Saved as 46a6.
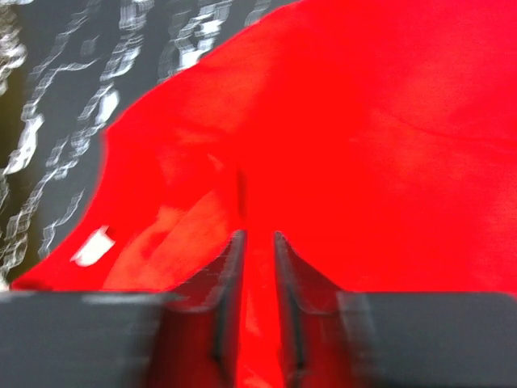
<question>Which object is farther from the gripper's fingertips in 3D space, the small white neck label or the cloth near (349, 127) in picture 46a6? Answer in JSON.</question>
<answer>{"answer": "small white neck label"}</answer>
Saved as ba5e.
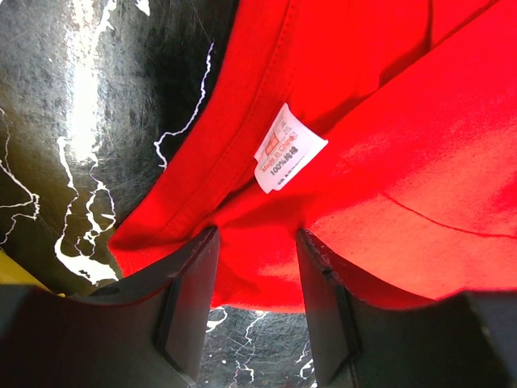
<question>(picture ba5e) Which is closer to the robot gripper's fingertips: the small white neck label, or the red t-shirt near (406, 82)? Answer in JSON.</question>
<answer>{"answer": "small white neck label"}</answer>
